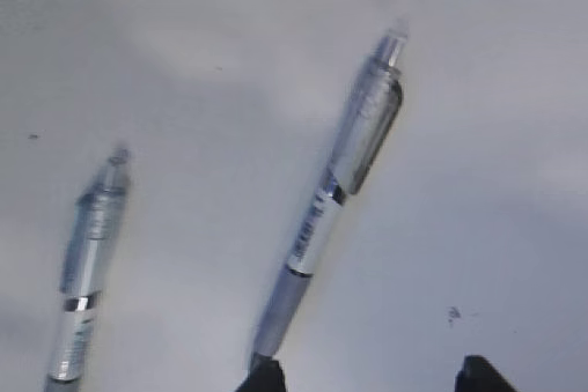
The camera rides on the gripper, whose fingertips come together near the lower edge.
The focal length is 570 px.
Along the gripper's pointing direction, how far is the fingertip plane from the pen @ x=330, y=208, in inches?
3.9 in along the approach axis.
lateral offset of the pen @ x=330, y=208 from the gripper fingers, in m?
My estimate is 0.012 m left.
